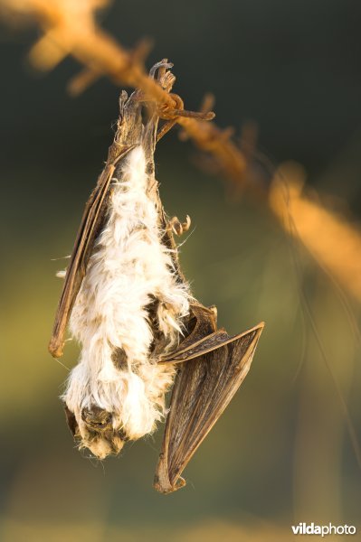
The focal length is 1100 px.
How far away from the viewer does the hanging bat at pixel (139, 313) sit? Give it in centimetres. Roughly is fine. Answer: 20 centimetres.
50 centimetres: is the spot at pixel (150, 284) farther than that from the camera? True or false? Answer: False.
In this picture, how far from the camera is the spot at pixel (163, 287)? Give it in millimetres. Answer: 205 millimetres.
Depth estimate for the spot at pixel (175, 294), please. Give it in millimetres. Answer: 206 millimetres.
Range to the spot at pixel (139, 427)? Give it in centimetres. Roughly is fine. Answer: 21 centimetres.
